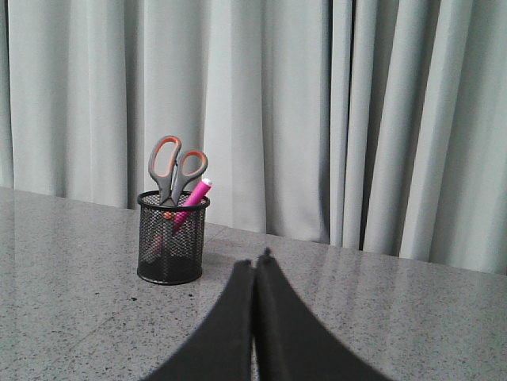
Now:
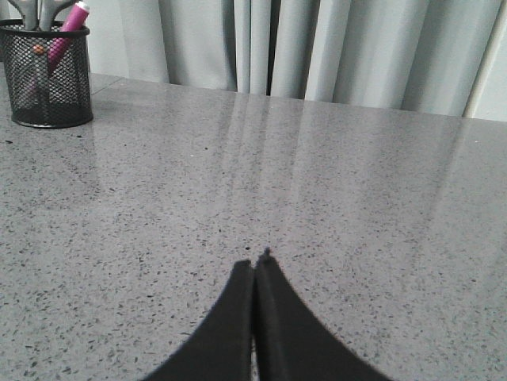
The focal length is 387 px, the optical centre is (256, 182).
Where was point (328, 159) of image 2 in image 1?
[431, 341]
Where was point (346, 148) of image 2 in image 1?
[450, 325]
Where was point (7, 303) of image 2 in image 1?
out of view
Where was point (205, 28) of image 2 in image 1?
[302, 187]
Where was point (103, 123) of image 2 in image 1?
[210, 280]
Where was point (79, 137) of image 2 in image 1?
[190, 296]
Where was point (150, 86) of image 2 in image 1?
[250, 236]
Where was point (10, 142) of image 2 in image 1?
[135, 299]
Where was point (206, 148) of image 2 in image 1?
hidden
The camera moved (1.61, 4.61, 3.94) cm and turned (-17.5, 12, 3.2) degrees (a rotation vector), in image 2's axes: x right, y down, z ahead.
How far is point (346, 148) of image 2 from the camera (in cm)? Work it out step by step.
In image 1: (450, 325)
Lens distortion: small
Corrected for the turn = (450, 325) rotated by (17.5, -12, -3.2) degrees = (353, 187)
Disparity in y = 187 - 148 = 39 px
Pixels from centre = 187 - 182 = 5 px
Depth = (focal length * move down - pixels from centre * move ahead) / disparity = (387 * 4.61 - 5 * 3.94) / 39 = (1784.07 - 19.7) / 39 = 1764.37 / 39 = 45.2 cm
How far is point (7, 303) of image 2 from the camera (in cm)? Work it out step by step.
In image 1: out of view, so can't triangulate
Depth ~ 20.0 cm
